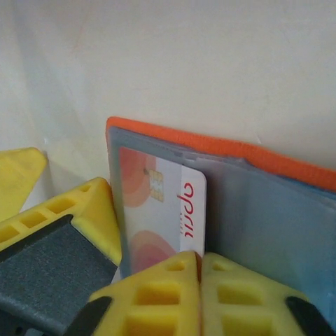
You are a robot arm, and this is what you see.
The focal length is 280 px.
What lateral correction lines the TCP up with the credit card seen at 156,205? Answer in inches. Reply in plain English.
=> The sideways correction needed to align the end effector with the credit card seen at 156,205 is 0.7 inches left.
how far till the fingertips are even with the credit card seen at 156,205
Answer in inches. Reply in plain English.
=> The approach-axis offset between the TCP and the credit card seen at 156,205 is 0.8 inches.
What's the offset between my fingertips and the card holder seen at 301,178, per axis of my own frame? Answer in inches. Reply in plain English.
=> The hand-frame displacement from the fingertips to the card holder seen at 301,178 is 1.0 inches right, 1.5 inches up and 0.3 inches back.
